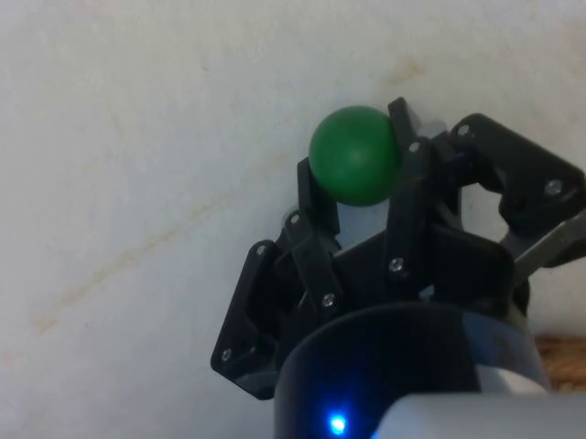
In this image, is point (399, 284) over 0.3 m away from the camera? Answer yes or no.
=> No.
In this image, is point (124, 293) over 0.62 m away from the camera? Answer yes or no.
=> No.
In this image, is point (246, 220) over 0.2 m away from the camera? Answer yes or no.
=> Yes.
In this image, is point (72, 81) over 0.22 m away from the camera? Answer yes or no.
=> Yes.
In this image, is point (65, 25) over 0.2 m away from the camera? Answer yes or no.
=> Yes.
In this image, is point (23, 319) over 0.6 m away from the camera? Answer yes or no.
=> No.
